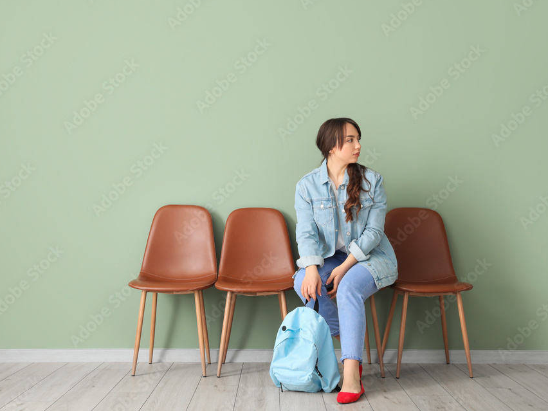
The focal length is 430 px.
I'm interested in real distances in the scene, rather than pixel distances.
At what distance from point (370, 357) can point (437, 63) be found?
66.6 inches

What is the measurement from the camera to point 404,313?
85.8 inches

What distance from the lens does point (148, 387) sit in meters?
2.00

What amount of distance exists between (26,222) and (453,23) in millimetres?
2717

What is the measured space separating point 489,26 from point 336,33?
0.88 metres

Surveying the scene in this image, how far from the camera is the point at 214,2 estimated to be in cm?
244

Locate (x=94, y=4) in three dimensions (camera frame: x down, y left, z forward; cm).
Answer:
(-116, 103, 245)

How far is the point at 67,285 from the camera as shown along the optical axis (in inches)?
97.0

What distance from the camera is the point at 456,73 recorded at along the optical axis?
244cm

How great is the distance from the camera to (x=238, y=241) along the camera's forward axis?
2397 millimetres

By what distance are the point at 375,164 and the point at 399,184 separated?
18cm

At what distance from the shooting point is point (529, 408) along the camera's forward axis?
176 cm

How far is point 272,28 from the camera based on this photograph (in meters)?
2.44

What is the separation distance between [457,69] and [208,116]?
1454 mm

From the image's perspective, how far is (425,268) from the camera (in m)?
2.37

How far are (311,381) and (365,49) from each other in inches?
70.7

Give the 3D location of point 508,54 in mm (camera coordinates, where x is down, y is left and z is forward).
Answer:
(-859, -1338, 2441)

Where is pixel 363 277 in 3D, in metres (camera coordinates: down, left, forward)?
(0.33, -0.42, 1.98)
